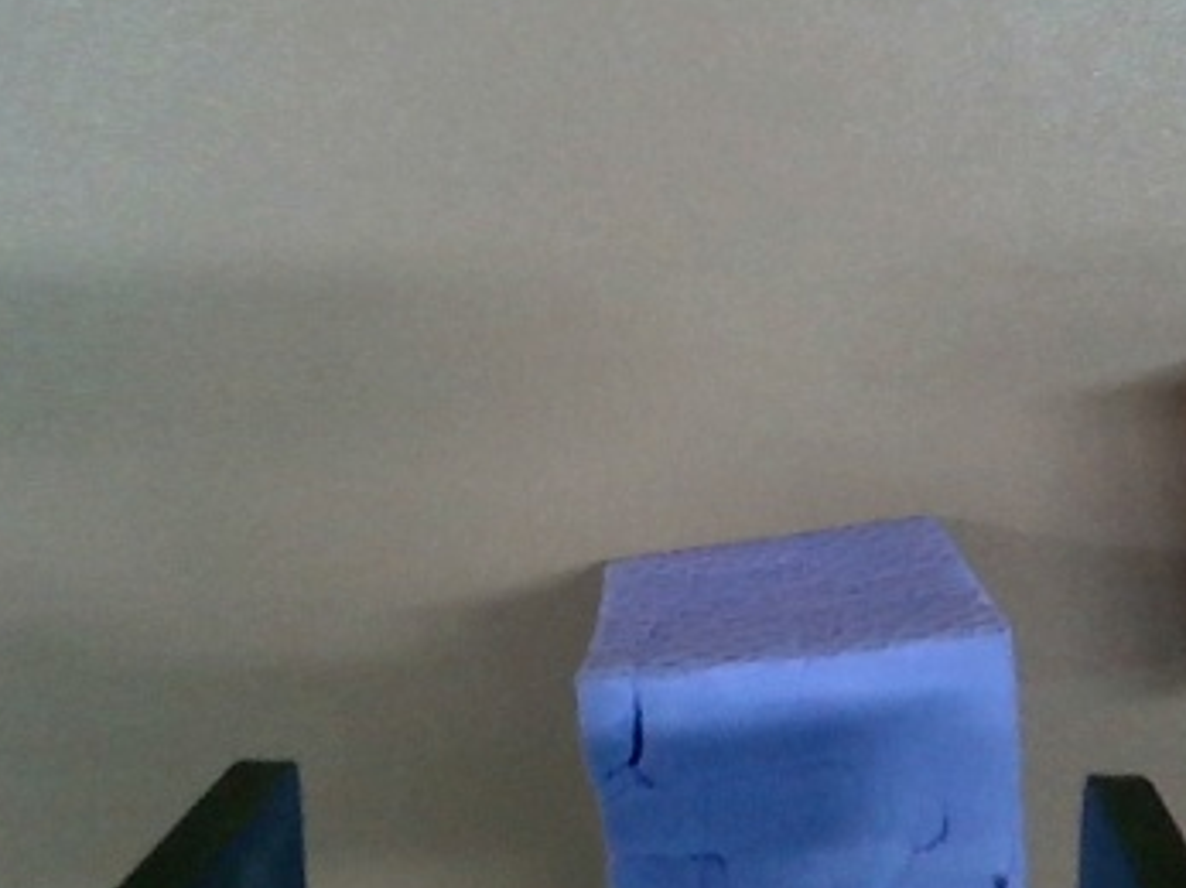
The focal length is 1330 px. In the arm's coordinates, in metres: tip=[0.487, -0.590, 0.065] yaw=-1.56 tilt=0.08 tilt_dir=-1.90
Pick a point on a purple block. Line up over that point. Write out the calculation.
Purple block: at (791, 701)
Where the gripper would land: (692, 794)
Gap right in the picture ≈ 0.014 m
Gap up in the picture ≈ 0.013 m
Picture right, in the arm's axes = (cos(yaw), sin(yaw)) = (cos(-1.56), sin(-1.56)) = (0.011, -1.000)
Picture up, in the arm's axes = (-sin(yaw), cos(yaw)) = (1.000, 0.011)
Move = gap right × picture right + gap up × picture up = 0.014 × (0.011, -1.000) + 0.013 × (1.000, 0.011) = (0.013, -0.014) m
Target = tip + move = (0.487, -0.590) + (0.013, -0.014) = (0.500, -0.604) m
Length of the move = √(0.013² + (-0.014)²) = 0.019 m
Lined up before moving (within 0.02 m)? 0.019 < 0.02, so yes
